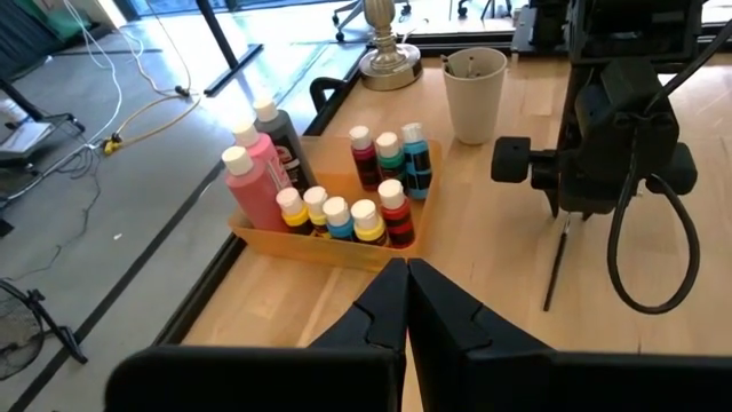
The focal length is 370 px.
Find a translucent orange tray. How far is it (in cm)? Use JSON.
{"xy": [313, 250], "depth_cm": 45.3}
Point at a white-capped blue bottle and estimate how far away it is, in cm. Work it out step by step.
Pixel: (415, 143)
Opposite edges: (413, 124), (421, 198)
Apparent span = √((421 − 413)² + (198 − 124)²) = 74 px
Real span ≈ 10.0 cm
Distance = focal length × real span ÷ apparent span = 370 × 10.0 ÷ 74 = 50.0 cm
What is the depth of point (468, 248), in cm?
45.7
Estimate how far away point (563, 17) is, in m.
0.661
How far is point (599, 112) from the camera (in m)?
0.270
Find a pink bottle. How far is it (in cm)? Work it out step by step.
Pixel: (249, 183)
Opposite edges: (230, 148), (277, 231)
Apparent span = √((277 − 230)² + (231 − 148)²) = 95 px
Real span ≈ 11.5 cm
Distance = focal length × real span ÷ apparent span = 370 × 11.5 ÷ 95 = 44.8 cm
